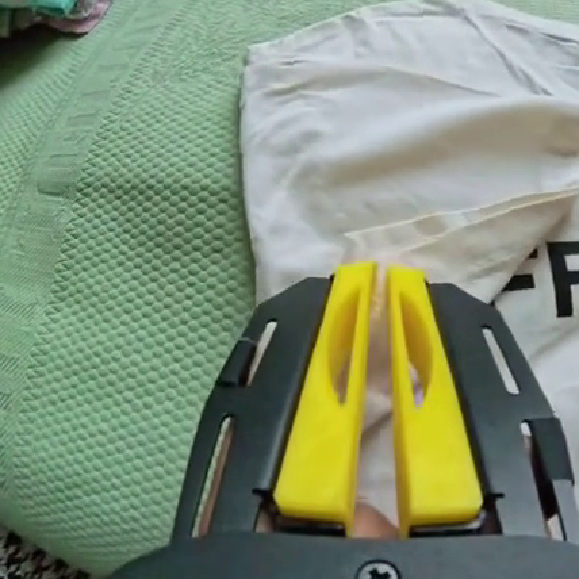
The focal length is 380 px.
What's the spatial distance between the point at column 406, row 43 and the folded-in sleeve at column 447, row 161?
0.101 m.
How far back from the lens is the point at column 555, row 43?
0.205 m.
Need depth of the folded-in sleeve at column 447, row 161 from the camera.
0.187 m.
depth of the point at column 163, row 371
0.203 m.
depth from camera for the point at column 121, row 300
0.220 m.
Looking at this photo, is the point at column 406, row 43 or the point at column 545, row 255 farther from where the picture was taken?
The point at column 406, row 43.
